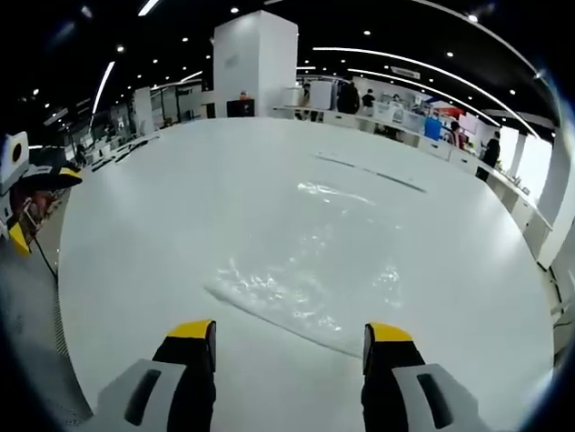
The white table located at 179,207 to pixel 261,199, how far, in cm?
12.7
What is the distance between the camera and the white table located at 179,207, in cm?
25.8
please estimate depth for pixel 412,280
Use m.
0.158
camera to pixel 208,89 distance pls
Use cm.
248.6
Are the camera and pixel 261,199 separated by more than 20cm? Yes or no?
yes
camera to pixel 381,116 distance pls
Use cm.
179.7
